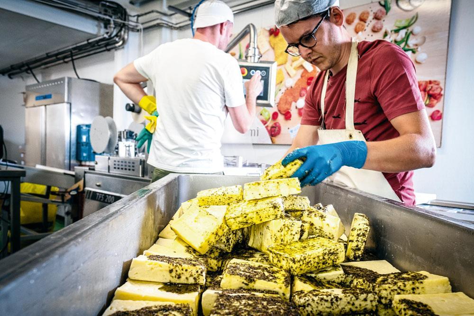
Give me the range from the camera to the herb-crusted cheese block at (306, 255). Answer: Roughly 65.4 centimetres.
What's the range from the camera to the round metal disc at (99, 134)? Answer: Roughly 218.8 centimetres.
Relative to the blue rubber glove at (327, 159), how far back does the black-framed glasses at (305, 40) sit? Answer: Roughly 20.5 centimetres.
Find the real distance, not the image one, between the block of cheese at (403, 284) and the herb-crusted cheese block at (306, 255). Answer: Roughly 16.5 centimetres.
Distance of the block of cheese at (403, 284) from camera < 120 centimetres? Answer: Yes.
I want to know how far the point at (353, 24) is from the camera. Answer: Roughly 215.3 centimetres.
Which is nearer in depth, the point at (441, 237) or the point at (296, 71)? Answer: The point at (441, 237).
